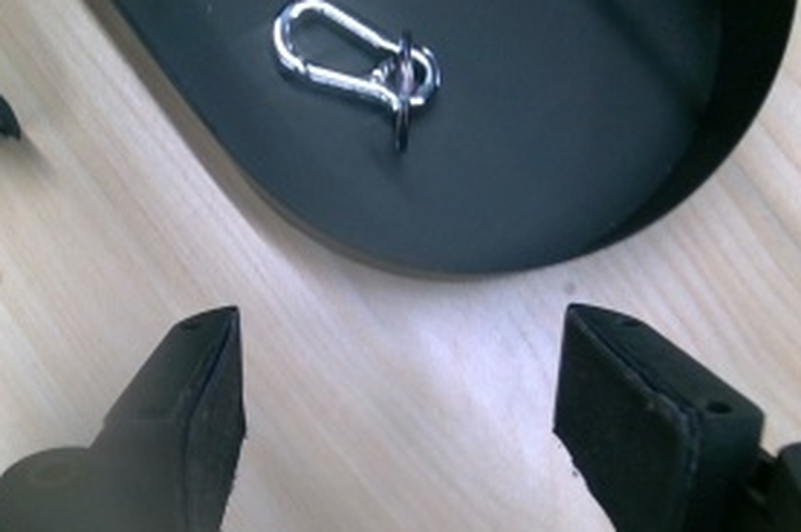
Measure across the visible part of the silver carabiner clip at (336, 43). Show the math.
Actual span ≈ 4.7 cm
Endpoints: (287, 8), (423, 105)
Apparent span = √((423 - 287)² + (105 - 8)²) = 167 px
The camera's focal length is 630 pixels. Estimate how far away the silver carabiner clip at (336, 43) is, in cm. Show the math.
Distance from the camera = focal length × actual span / apparent span = 630 × 4.7 / 167 = 17.7 cm
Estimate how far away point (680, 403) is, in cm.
7.0
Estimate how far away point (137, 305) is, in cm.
17.6
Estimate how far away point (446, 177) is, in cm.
17.7
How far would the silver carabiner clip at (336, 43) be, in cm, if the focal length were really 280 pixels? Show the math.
Distance from the camera = focal length × actual span / apparent span = 280 × 4.7 / 167 = 7.9 cm
